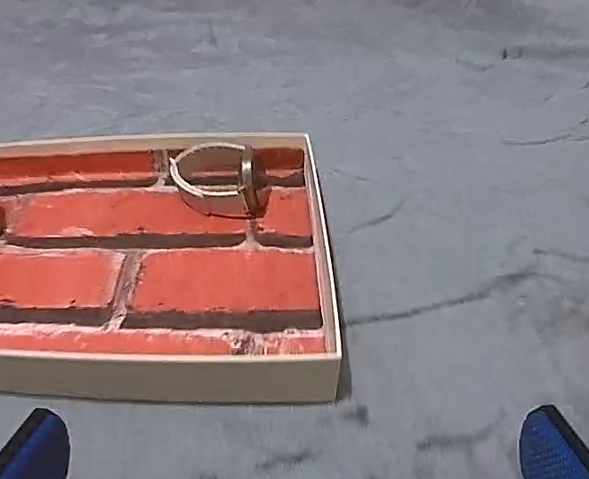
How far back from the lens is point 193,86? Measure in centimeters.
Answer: 61.0 centimeters
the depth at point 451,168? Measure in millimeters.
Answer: 458 millimeters
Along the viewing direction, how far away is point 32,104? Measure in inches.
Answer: 23.1 inches
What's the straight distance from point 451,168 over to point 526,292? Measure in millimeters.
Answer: 168 millimeters
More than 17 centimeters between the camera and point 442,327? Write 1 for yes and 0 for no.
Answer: 1
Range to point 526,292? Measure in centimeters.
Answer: 31.8 centimeters
